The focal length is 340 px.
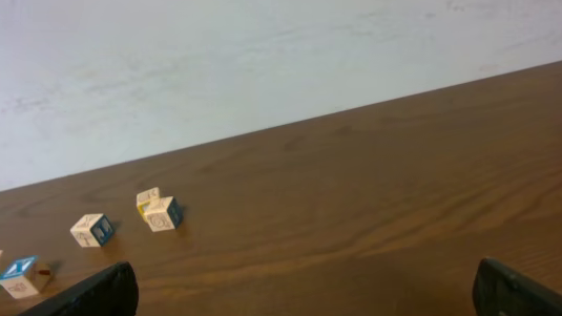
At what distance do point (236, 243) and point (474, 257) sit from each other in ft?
0.763

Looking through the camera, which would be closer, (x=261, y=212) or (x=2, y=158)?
(x=261, y=212)

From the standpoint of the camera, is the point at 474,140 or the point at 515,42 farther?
the point at 515,42

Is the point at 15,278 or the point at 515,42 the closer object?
the point at 15,278

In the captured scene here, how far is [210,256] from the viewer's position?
1.194 feet

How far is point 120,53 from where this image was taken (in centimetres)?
54.8

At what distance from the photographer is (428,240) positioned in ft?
1.018

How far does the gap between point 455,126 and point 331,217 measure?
251mm

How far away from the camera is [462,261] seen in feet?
0.924

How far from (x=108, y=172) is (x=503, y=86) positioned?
0.700 metres

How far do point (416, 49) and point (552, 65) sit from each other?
0.849 feet

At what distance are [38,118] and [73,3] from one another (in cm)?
20.9

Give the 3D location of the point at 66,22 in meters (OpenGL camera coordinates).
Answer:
(-0.318, 0.202, -0.525)

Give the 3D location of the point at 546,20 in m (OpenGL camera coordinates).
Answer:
(0.452, 0.234, -0.556)

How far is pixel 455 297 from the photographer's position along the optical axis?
0.255 meters

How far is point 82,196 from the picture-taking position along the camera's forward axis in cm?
55.7

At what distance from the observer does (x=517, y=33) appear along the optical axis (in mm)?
564

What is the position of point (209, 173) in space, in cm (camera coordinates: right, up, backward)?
(-10.8, -2.4, -52.6)

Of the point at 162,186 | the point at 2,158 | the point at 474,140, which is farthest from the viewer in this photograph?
the point at 2,158

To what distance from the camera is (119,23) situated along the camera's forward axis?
20.75 inches

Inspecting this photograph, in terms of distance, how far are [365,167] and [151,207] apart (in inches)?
10.72

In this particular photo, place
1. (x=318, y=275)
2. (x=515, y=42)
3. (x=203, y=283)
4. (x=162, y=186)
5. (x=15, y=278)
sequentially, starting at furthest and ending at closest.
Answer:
(x=515, y=42), (x=162, y=186), (x=15, y=278), (x=203, y=283), (x=318, y=275)

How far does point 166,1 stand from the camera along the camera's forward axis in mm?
514
